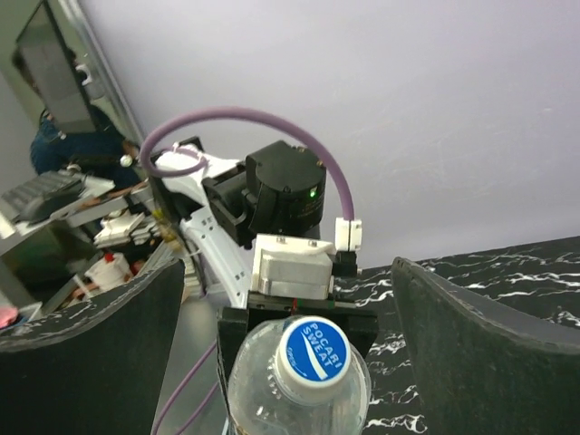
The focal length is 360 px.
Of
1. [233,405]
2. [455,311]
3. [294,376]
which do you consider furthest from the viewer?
[233,405]

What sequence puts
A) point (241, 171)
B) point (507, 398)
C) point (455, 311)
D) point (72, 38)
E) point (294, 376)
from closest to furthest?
point (507, 398)
point (455, 311)
point (294, 376)
point (241, 171)
point (72, 38)

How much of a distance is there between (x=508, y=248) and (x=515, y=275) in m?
0.092

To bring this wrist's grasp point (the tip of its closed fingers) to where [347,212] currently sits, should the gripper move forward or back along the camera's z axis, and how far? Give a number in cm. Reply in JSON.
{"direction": "forward", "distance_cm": 7.0}

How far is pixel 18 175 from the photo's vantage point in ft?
7.337

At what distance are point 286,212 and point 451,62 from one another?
57.0 centimetres

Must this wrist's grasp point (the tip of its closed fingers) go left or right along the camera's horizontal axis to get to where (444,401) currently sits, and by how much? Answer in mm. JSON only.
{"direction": "right", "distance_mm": 44}

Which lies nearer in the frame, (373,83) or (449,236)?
(373,83)

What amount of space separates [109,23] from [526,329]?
2.822 feet

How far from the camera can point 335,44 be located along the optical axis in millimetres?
673

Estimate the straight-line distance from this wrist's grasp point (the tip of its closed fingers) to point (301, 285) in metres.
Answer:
0.062

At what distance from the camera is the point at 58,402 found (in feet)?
0.226

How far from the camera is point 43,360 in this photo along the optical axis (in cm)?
6.4

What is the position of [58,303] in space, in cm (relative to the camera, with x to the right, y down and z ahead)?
(-160.2, 55.7, 239.2)

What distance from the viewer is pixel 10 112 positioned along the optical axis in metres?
2.250

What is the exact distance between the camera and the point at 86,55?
0.703 m

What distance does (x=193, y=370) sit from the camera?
2.293 feet

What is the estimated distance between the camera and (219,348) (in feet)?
0.812

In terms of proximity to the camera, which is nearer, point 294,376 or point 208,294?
point 294,376

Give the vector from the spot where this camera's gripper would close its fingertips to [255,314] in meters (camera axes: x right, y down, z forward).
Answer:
(-0.026, 0.047, 0.105)

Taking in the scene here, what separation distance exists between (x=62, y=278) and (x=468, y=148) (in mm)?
3072

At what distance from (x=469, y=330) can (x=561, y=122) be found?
31.55 inches

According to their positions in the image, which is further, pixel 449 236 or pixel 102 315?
pixel 449 236

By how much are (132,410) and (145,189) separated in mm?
816

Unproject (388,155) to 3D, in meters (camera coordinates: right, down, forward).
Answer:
(0.203, -0.141, 0.761)

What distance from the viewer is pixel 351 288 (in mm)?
803

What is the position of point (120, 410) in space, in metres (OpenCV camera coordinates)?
(-0.046, 0.050, 0.093)
